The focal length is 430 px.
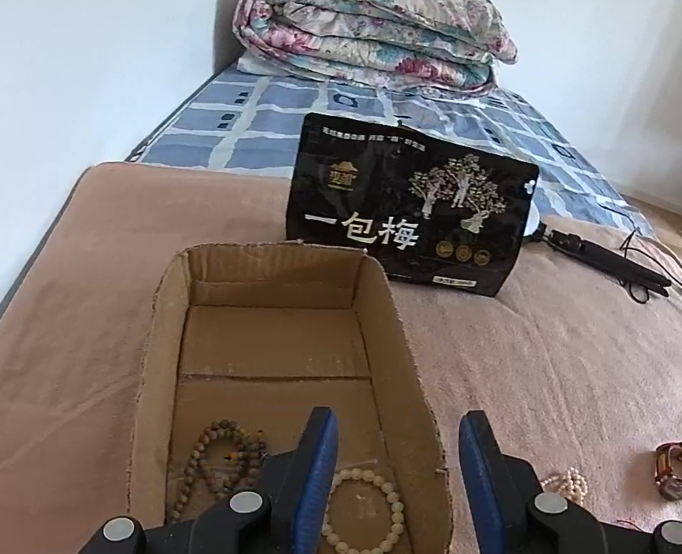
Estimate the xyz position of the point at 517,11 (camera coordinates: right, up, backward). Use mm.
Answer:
(615, 1013, -1287)

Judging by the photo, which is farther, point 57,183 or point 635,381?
point 57,183

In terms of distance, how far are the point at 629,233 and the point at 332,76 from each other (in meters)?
0.79

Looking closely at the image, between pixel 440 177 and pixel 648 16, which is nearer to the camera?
pixel 440 177

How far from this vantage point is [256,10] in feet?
2.93

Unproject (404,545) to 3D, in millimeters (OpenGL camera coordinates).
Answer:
(36, -169, -232)

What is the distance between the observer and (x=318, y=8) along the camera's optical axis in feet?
3.00

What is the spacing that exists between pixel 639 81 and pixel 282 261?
73.45 inches

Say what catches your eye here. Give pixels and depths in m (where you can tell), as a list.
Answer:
- brown bead necklace [216,458]
- brown watch [677,469]: 0.278 m
- open cardboard box [164,361]: 0.282 m
- cream bead bracelet [364,514]
- black snack bag [412,221]: 0.411 m
- folded floral quilt [373,29]: 0.962 m

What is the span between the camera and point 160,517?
209 millimetres

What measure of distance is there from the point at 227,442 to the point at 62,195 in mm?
385

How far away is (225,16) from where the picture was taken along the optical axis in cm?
97.0

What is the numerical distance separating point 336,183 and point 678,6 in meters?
1.91

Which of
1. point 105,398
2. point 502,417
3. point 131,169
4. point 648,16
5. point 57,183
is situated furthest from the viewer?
point 648,16

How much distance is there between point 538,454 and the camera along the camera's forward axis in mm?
297

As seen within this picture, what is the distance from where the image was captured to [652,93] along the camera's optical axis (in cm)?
140.8

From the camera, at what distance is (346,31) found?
37.90 inches

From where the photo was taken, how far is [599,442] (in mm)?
311
